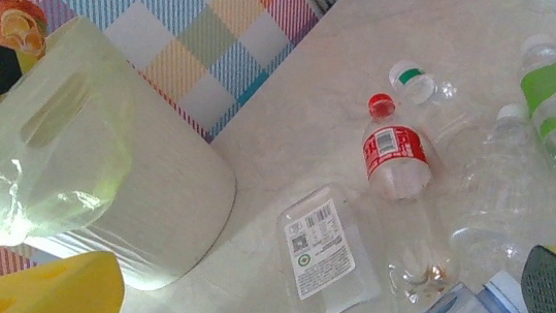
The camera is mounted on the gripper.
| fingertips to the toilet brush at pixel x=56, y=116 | toilet brush not found |
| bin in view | yes |
